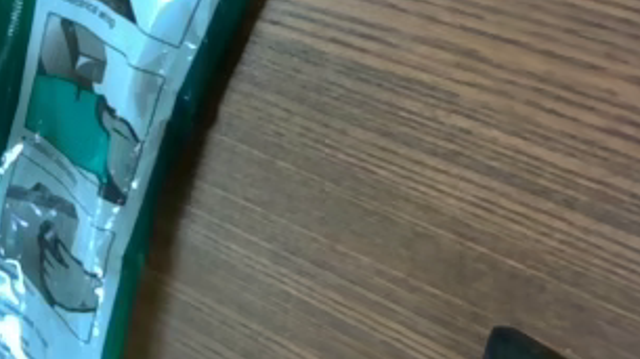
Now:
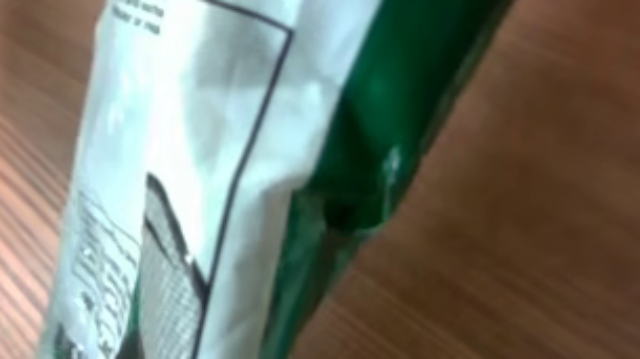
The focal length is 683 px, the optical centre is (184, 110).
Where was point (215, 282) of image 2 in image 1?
moved
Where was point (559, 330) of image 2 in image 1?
[417, 341]
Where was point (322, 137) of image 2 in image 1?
moved
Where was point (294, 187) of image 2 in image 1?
moved
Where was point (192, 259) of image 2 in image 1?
moved
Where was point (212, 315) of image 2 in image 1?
moved
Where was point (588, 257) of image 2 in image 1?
[431, 264]
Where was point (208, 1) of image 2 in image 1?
moved
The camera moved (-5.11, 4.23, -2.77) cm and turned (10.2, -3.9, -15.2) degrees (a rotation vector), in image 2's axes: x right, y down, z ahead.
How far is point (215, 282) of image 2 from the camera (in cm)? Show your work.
Match in image 1: it moved, so can't triangulate
Estimated depth: about 6.8 cm
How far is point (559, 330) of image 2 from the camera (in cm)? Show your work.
Match in image 1: (417, 341)
Lens distortion: small
Without the rotation = (417, 341) rotated by (-10.2, 3.9, 15.2) degrees = (399, 562)
Parallax in y = 562 - 330 = 232 px
Pixels from centre = 562 - 110 = 452 px
Depth = (focal length * move down - pixels from centre * move ahead) / parallax = (683 * 4.23 - 452 * (-2.77)) / 232 = (2889.09 - (-1252.04)) / 232 = 4141.13 / 232 = 17.8 cm
